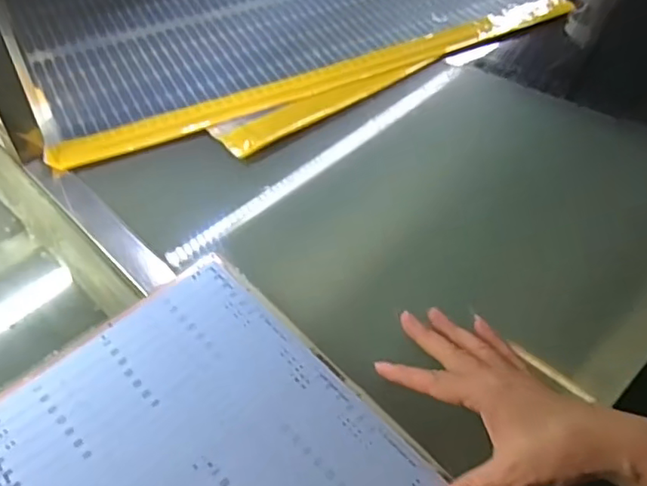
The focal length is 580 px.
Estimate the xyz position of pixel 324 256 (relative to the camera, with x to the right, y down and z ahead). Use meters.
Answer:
(-0.001, 0.016, 0.641)

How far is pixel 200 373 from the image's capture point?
411 millimetres

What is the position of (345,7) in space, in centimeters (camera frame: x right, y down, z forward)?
(2.4, -29.3, 75.7)

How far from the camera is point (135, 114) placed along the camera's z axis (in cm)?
59.2

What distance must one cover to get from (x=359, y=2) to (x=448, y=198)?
0.29m

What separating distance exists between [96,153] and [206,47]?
0.666 ft

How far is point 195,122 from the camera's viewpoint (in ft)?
1.93

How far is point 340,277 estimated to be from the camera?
62.4 cm

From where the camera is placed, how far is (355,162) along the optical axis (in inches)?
27.59

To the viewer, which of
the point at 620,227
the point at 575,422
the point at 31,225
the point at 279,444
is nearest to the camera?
the point at 575,422

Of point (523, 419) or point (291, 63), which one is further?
point (291, 63)

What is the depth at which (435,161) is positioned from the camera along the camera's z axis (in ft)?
2.18

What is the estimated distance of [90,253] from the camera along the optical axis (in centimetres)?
47.2

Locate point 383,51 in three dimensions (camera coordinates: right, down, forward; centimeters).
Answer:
(6.7, -21.8, 69.5)

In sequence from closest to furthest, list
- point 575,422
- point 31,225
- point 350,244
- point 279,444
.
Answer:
point 575,422 → point 279,444 → point 31,225 → point 350,244

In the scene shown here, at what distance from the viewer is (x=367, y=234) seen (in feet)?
2.12

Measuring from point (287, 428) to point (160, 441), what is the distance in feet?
0.28

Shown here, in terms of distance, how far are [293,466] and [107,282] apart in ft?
0.69

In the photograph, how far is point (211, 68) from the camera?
0.65 metres

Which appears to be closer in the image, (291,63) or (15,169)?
(15,169)

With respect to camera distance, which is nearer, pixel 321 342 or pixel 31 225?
pixel 31 225

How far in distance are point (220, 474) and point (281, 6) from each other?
579mm

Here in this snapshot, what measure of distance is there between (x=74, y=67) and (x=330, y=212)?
32.2 centimetres
